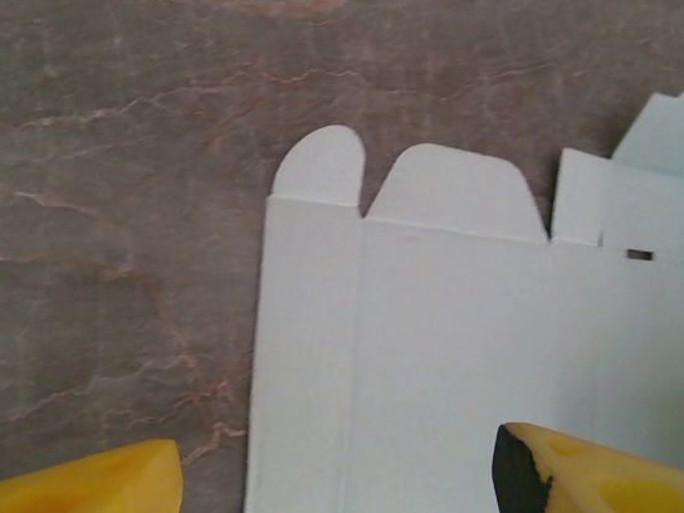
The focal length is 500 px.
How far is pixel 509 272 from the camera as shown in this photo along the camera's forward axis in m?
0.235

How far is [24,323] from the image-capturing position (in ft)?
0.501

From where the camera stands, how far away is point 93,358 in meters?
0.160

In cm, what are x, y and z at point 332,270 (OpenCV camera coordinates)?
(-0.4, 0.6, 19.7)

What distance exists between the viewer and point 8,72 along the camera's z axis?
0.155m

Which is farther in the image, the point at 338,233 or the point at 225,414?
the point at 338,233

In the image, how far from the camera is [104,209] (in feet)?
0.540

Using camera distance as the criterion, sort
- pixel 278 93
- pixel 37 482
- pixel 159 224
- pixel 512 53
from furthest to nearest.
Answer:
pixel 512 53 > pixel 278 93 > pixel 159 224 > pixel 37 482

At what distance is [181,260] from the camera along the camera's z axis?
174mm

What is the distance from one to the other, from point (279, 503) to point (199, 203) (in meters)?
0.116

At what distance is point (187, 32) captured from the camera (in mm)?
180

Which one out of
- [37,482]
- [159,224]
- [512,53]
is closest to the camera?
[37,482]

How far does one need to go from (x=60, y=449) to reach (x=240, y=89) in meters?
0.139

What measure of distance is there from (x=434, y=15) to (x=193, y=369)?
184 millimetres

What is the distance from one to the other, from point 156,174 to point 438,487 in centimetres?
17.1

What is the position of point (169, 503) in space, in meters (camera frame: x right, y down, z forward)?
(-0.031, 0.045, 0.088)

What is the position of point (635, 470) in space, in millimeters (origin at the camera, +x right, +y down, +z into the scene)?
(43, 31, 72)

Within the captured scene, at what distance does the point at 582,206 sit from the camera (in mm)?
257

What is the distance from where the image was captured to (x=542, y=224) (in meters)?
0.245

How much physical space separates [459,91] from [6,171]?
0.184 m

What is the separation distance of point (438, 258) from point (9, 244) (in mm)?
161

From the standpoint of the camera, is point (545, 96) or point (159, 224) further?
point (545, 96)

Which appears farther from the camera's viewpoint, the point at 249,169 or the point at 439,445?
the point at 439,445
